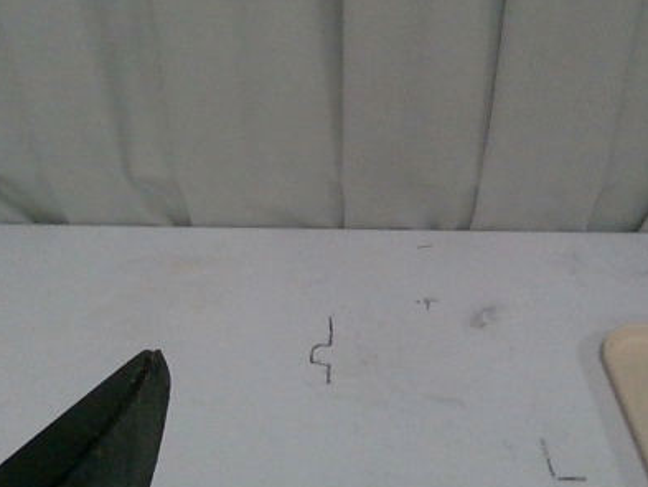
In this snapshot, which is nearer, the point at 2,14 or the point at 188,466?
the point at 188,466

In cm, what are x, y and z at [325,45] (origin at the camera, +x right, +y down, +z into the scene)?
(0.2, -15.0, 49.4)

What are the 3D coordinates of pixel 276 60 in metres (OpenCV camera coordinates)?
(-0.036, -0.141, 0.503)

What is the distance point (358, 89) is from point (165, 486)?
309mm

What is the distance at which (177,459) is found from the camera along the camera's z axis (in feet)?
1.348

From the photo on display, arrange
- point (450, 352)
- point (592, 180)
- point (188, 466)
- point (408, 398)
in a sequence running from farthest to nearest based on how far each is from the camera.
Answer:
point (592, 180)
point (450, 352)
point (408, 398)
point (188, 466)

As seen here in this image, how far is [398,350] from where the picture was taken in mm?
483

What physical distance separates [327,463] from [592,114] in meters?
0.335

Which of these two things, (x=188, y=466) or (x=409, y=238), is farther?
(x=409, y=238)

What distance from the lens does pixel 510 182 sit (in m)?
0.561

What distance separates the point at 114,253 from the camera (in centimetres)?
60.1

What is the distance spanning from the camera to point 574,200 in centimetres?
57.2

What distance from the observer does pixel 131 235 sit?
2.044 ft

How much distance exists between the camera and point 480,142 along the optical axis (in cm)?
53.6

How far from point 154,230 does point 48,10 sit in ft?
0.710

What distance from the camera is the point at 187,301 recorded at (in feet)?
1.767

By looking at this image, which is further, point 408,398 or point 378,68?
point 378,68

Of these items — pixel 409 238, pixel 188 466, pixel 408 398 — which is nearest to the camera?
pixel 188 466

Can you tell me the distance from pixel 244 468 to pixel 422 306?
193 mm

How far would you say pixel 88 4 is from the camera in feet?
1.605

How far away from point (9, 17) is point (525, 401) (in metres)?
0.464

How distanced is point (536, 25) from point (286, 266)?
281 mm

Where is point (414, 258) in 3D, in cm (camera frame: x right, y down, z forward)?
(8.0, 1.3, 57.7)
